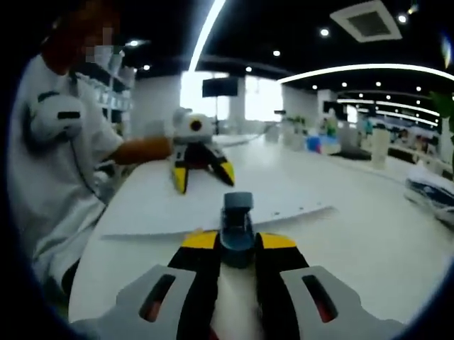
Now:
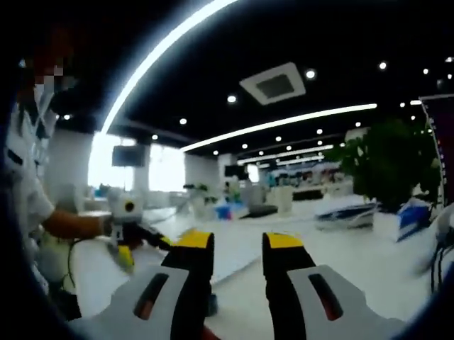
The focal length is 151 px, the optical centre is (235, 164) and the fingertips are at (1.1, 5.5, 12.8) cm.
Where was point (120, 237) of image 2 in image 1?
[180, 158]
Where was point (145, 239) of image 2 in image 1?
[210, 163]
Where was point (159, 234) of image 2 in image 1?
[224, 158]
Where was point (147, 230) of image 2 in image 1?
[212, 152]
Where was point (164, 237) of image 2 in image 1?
[226, 163]
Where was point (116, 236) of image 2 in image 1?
[176, 157]
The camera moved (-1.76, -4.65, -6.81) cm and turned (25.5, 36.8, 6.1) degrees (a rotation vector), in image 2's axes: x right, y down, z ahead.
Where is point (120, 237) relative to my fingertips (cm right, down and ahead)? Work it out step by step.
In image 1: (180, 158)
Lens distortion: too large to triangulate
Estimated depth ~ 20.3 cm
Right of the camera ~ -22.4 cm
Down from the camera ~ 14.2 cm
From the fingertips = (right, down, depth) - fingertips = (-22.4, 14.2, 20.3) - (1.1, 5.5, 12.8) = (-23.5, 8.7, 7.5) cm
Between the fingers? no
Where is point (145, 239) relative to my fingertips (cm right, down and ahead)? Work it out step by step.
In image 1: (210, 163)
Lens distortion: too large to triangulate
Estimated depth ~ 25.8 cm
Right of the camera ~ -19.8 cm
Down from the camera ~ 16.4 cm
From the fingertips = (right, down, depth) - fingertips = (-19.8, 16.4, 25.8) - (1.1, 5.5, 12.8) = (-20.9, 10.9, 13.0) cm
Between the fingers? no
